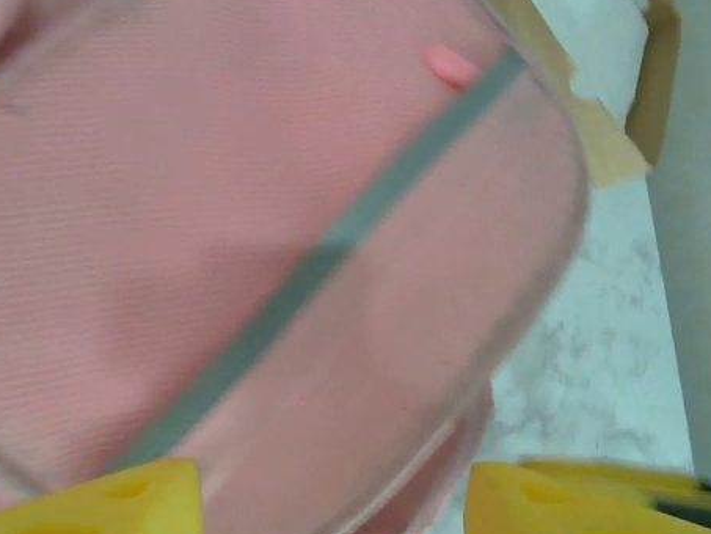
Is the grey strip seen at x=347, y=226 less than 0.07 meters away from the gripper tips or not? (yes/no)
No
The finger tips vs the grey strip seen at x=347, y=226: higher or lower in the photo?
Lower
